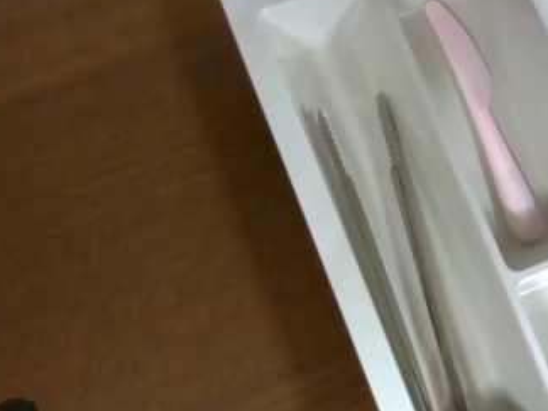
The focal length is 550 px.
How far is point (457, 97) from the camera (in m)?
0.372
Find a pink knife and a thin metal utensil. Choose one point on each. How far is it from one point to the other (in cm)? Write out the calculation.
Pink knife: pixel (460, 48), depth ≈ 37.2 cm
Thin metal utensil: pixel (433, 391), depth ≈ 34.0 cm
Difference across the image ≈ 22.5 cm
Depth difference = 37.2 - 34.0 = 3.2 cm
Straight-line distance = √(difference across the image² + depth difference²) = √(22.5² + 3.2²) = 22.7 cm
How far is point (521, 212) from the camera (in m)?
0.356
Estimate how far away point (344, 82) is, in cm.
36.9
